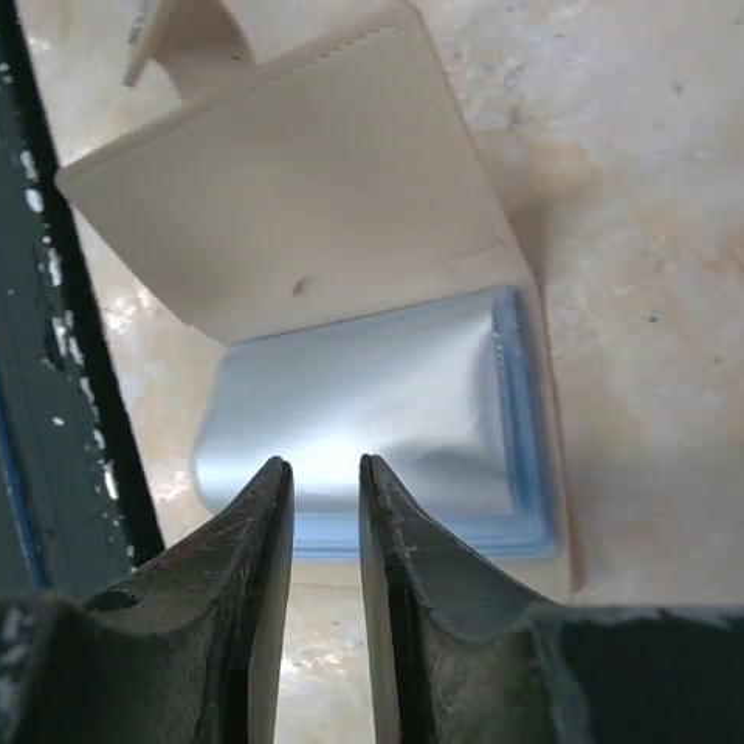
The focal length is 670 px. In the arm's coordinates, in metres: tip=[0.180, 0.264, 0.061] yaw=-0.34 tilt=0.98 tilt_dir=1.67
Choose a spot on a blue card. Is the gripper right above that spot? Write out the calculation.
Blue card: pixel (527, 450)
Where the gripper would land: (402, 450)
Error right in the picture ≈ 0.034 m
Error up in the picture ≈ 0.003 m
Picture right, in the arm's axes = (cos(yaw), sin(yaw)) = (cos(-0.34), sin(-0.34)) = (0.943, -0.333)
Picture up, in the arm's axes = (-sin(yaw), cos(yaw)) = (0.333, 0.943)
Move = error right · picture right + error up · picture up = 0.034 · (0.943, -0.333) + 0.003 · (0.333, 0.943) = (0.033, -0.008) m
Goal = tip + move = (0.180, 0.264) + (0.033, -0.008) = (0.213, 0.256) m
Distance to move = √(0.033² + (-0.008)²) = 0.034 m
Lined up (within 0.02 m)? 0.034 ≥ 0.02, so no
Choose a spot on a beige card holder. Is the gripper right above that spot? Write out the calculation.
Beige card holder: pixel (306, 186)
Where the gripper would land: (402, 450)
Error right in the picture ≈ -0.011 m
Error up in the picture ≈ 0.065 m
Picture right, in the arm's axes = (cos(yaw), sin(yaw)) = (cos(-0.34), sin(-0.34)) = (0.943, -0.333)
Picture up, in the arm's axes = (-sin(yaw), cos(yaw)) = (0.333, 0.943)
Move = error right · picture right + error up · picture up = -0.011 · (0.943, -0.333) + 0.065 · (0.333, 0.943) = (0.011, 0.065) m
Goal = tip + move = (0.180, 0.264) + (0.011, 0.065) = (0.191, 0.329) m
Distance to move = √(0.011² + 0.065²) = 0.066 m
Lined up (within 0.02 m)? 0.066 ≥ 0.02, so no
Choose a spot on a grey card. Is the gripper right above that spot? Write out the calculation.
Grey card: pixel (368, 411)
Where the gripper would land: (402, 450)
Error right in the picture ≈ -0.011 m
Error up in the picture ≈ 0.010 m
Picture right, in the arm's axes = (cos(yaw), sin(yaw)) = (cos(-0.34), sin(-0.34)) = (0.943, -0.333)
Picture up, in the arm's axes = (-sin(yaw), cos(yaw)) = (0.333, 0.943)
Move = error right · picture right + error up · picture up = -0.011 · (0.943, -0.333) + 0.010 · (0.333, 0.943) = (-0.007, 0.013) m
Goal = tip + move = (0.180, 0.264) + (-0.007, 0.013) = (0.173, 0.277) m
Distance to move = √((-0.007)² + 0.013²) = 0.015 m
Lined up (within 0.02 m)? 0.015 < 0.02, so yes
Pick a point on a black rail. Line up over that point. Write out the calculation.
Black rail: pixel (34, 341)
Where the gripper would land: (402, 450)
Error right in the picture ≈ -0.183 m
Error up in the picture ≈ 0.032 m
Picture right, in the arm's axes = (cos(yaw), sin(yaw)) = (cos(-0.34), sin(-0.34)) = (0.943, -0.333)
Picture up, in the arm's axes = (-sin(yaw), cos(yaw)) = (0.333, 0.943)
Move = error right · picture right + error up · picture up = -0.183 · (0.943, -0.333) + 0.032 · (0.333, 0.943) = (-0.162, 0.091) m
Goal = tip + move = (0.180, 0.264) + (-0.162, 0.091) = (0.018, 0.355) m
Distance to move = √((-0.162)² + 0.091²) = 0.186 m
Lined up to begin with (within 0.02 m)? 0.186 ≥ 0.02, so no
